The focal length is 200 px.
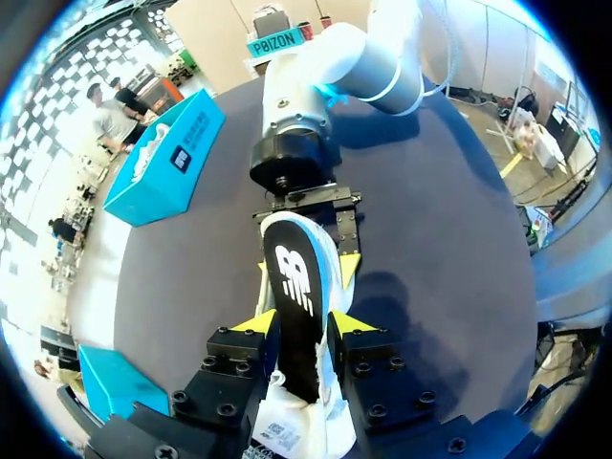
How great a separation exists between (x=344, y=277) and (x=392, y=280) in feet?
0.25

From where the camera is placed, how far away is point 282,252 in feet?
0.52

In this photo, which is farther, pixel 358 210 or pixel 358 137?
pixel 358 137

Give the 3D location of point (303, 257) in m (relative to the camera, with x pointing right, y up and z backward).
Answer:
(-0.001, -0.018, -0.150)

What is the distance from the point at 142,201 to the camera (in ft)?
1.14

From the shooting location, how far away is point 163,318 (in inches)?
12.11

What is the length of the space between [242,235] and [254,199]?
0.07 meters

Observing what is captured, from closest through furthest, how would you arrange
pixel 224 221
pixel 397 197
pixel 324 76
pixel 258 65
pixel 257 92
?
pixel 324 76, pixel 397 197, pixel 224 221, pixel 257 92, pixel 258 65

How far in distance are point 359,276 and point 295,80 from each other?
0.935ft

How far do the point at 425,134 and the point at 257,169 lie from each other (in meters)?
0.32

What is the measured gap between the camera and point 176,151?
0.36 metres

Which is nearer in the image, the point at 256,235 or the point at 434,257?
the point at 434,257

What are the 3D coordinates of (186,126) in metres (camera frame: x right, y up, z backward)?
(-0.293, 0.268, -0.389)

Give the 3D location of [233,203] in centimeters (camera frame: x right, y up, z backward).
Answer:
(-13.2, 5.8, -36.0)

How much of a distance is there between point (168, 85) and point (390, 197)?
3.81m

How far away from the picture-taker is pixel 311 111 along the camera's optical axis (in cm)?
22.0

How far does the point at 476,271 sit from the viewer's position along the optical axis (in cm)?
19.0

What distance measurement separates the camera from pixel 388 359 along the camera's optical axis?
0.07 meters

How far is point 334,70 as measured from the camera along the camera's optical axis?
0.18m

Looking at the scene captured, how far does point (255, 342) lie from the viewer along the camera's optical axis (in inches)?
3.14

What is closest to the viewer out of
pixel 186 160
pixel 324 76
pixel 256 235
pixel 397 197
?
pixel 324 76

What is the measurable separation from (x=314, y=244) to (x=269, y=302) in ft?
0.25

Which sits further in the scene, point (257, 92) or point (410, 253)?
point (257, 92)
